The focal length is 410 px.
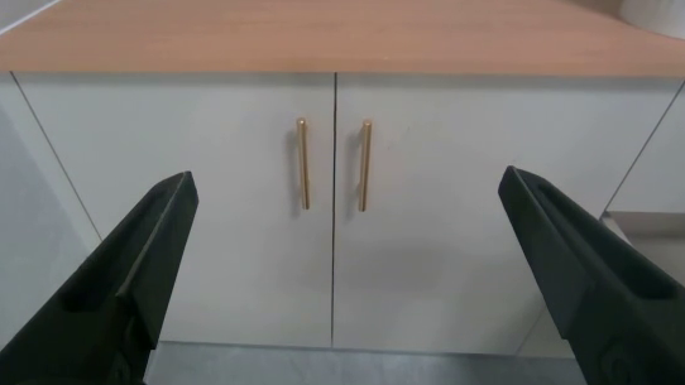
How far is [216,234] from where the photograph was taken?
2.094ft

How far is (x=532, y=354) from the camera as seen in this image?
2.807ft

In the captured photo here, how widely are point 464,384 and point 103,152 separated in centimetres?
88.3

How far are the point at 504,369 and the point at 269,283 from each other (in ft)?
2.045

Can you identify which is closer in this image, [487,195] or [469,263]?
[487,195]

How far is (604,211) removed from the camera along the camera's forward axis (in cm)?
59.5

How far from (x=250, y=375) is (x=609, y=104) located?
34.00 inches

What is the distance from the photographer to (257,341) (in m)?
0.855

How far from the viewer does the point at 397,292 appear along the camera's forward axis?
73.3 centimetres

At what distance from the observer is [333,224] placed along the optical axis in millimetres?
619

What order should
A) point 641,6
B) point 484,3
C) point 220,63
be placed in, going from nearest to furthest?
1. point 220,63
2. point 641,6
3. point 484,3

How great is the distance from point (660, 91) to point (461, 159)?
225 millimetres

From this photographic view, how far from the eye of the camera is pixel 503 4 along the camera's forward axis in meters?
0.653

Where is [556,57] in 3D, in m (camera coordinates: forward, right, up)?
(0.461, 0.236, 0.149)

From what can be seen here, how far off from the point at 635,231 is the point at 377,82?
46.4 centimetres

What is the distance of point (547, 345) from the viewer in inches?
33.24

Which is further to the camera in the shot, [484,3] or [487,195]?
[484,3]

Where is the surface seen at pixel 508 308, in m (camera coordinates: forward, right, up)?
(0.759, 0.306, -0.216)

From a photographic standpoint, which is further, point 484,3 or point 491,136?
point 484,3

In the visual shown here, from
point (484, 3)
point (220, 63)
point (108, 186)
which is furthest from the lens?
point (484, 3)

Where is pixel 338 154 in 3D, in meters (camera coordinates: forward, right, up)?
(0.533, -0.007, 0.048)

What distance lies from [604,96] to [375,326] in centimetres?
55.9

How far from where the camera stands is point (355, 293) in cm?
73.9
